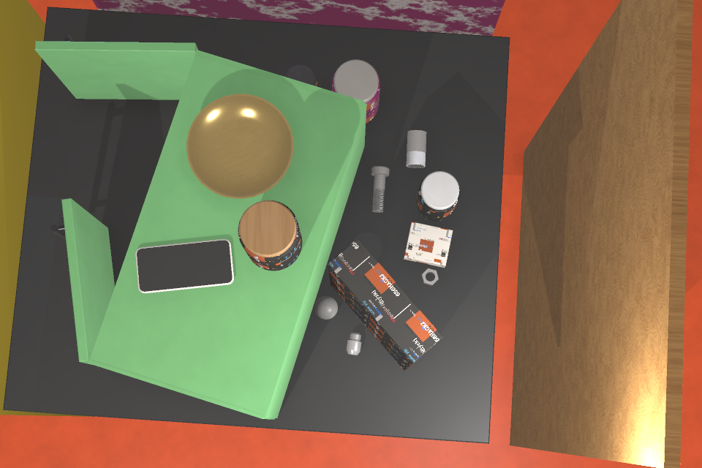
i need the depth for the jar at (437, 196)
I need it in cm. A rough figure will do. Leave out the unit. 203
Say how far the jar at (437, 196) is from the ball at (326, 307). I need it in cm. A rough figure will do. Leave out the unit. 27
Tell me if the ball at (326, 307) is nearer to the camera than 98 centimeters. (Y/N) N.
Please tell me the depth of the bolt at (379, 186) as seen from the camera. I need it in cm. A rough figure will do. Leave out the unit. 212
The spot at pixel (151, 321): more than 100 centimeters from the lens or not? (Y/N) Y.
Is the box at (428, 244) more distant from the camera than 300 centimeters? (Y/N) N.
